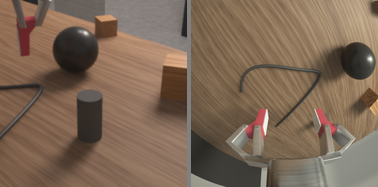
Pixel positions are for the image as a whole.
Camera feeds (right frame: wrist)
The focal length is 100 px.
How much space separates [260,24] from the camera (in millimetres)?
114

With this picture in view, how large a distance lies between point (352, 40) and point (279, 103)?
18.6 cm

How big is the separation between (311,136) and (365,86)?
0.705ft

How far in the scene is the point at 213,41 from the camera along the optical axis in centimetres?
11.8

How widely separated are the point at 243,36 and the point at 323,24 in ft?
0.404

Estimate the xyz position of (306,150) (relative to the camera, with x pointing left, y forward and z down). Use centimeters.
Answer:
(-9.1, 34.4, 23.4)

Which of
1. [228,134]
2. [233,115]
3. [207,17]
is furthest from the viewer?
[228,134]

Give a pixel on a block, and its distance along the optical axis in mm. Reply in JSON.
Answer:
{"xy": [372, 101], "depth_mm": 158}

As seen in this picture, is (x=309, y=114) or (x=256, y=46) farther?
(x=309, y=114)

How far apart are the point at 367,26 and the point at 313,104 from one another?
0.197m

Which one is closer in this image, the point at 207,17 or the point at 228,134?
the point at 207,17

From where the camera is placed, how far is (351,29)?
11.3 centimetres

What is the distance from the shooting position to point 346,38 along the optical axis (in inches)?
4.83

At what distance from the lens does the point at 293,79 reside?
16.6 centimetres

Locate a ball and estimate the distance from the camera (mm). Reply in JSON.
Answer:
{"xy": [357, 60], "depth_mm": 95}

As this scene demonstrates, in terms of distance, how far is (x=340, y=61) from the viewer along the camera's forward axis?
147mm

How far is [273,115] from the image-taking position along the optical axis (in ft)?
0.706

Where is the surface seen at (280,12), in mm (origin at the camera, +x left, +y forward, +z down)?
(5, 104, -115)

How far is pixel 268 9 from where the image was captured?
10.1cm
